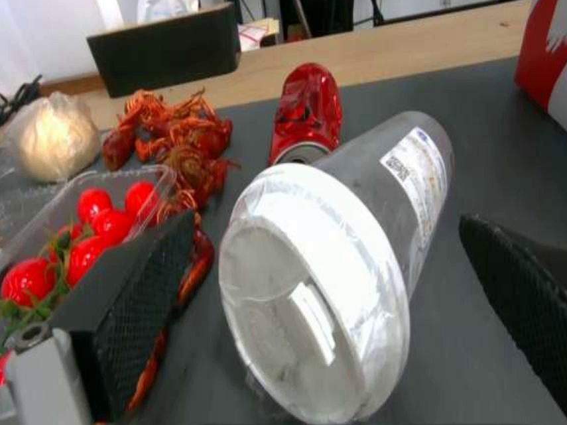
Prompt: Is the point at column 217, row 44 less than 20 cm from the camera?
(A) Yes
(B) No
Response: (B) No

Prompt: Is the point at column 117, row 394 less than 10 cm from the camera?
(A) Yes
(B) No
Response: (A) Yes

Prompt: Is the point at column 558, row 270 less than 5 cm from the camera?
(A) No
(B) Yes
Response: (A) No

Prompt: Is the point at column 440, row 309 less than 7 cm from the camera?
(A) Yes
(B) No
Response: (B) No

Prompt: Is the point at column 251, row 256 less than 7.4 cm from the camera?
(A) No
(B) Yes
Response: (A) No

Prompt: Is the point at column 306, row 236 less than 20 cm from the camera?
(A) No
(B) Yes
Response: (B) Yes

